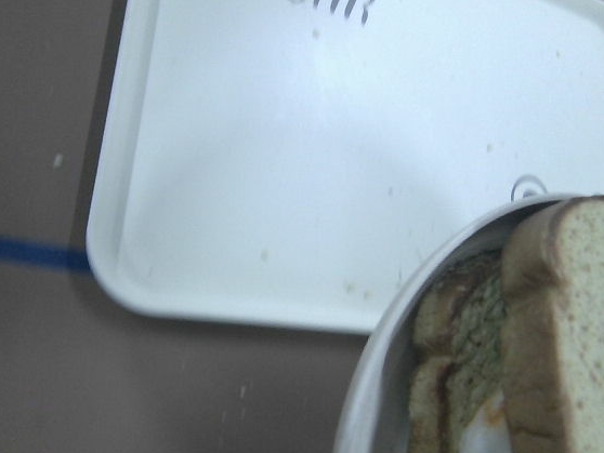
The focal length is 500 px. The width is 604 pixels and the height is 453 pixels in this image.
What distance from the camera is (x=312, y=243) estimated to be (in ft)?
0.897

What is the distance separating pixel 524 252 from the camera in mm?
145

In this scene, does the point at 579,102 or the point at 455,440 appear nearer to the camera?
the point at 455,440

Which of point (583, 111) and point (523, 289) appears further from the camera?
point (583, 111)

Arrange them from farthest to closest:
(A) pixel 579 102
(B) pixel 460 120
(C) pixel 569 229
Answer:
(A) pixel 579 102
(B) pixel 460 120
(C) pixel 569 229

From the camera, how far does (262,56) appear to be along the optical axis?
28.6 centimetres

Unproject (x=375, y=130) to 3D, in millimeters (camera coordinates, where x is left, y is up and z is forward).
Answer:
(-44, 58, 304)

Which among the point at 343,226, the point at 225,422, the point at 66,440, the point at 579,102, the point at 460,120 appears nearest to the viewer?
the point at 66,440

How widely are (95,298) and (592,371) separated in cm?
19.8

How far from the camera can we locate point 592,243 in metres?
0.141

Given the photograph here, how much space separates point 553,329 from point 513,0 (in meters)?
0.320

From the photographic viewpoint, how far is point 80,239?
0.233 m

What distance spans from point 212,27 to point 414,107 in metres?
0.131

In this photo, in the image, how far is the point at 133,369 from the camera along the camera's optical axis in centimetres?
23.1

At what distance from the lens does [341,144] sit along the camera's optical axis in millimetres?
293

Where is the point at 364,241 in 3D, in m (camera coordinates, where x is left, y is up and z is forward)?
(-0.035, -0.009, 0.286)

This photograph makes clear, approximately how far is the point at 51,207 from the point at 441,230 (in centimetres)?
21.4

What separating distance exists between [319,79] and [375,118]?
4.1 cm

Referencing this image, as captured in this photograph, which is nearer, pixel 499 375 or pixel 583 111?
pixel 499 375

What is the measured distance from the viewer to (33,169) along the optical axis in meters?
0.231

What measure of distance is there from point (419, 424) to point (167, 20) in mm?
232

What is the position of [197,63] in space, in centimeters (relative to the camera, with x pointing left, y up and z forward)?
(5.6, 8.7, 27.0)

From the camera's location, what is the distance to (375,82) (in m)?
0.311
